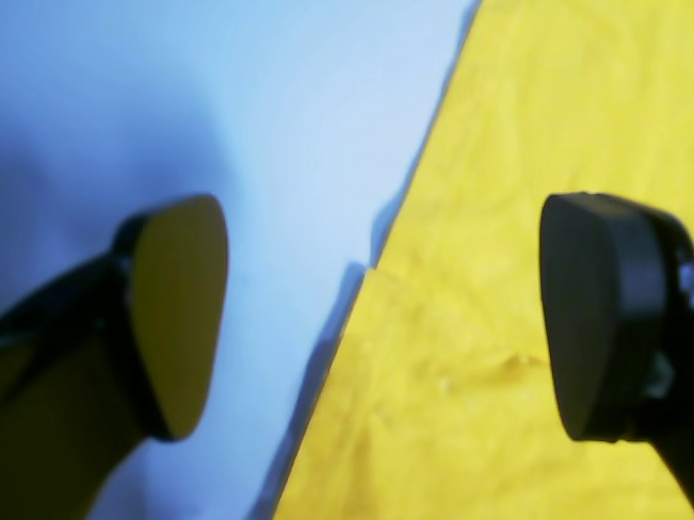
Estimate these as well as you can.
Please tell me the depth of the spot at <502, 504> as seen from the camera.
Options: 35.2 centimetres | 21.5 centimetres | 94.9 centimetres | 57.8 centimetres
21.5 centimetres
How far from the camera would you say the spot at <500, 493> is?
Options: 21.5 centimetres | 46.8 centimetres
21.5 centimetres
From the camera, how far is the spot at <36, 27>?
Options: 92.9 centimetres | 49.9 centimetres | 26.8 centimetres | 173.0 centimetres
26.8 centimetres
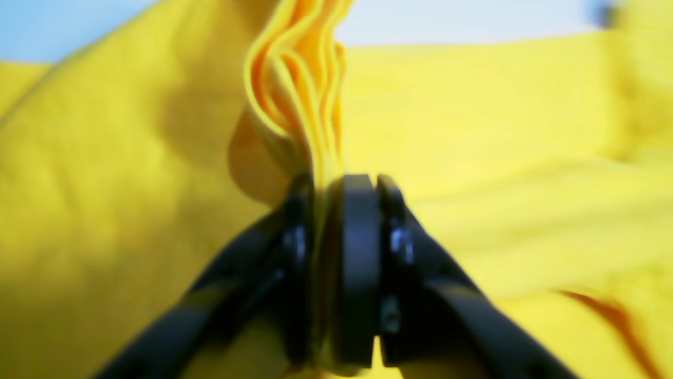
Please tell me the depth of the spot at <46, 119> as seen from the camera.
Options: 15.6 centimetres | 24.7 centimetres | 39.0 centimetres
15.6 centimetres
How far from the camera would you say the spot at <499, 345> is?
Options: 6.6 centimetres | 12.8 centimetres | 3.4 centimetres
6.6 centimetres
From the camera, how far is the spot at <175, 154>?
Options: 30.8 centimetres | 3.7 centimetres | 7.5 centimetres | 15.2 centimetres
15.2 centimetres
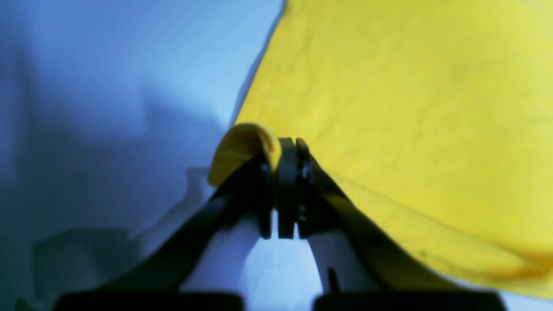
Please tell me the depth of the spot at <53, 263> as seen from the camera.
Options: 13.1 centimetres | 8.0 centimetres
13.1 centimetres
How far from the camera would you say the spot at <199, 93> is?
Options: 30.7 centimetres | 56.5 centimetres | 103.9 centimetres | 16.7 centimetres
16.7 centimetres
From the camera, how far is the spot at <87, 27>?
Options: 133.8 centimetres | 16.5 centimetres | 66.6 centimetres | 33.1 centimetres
16.5 centimetres
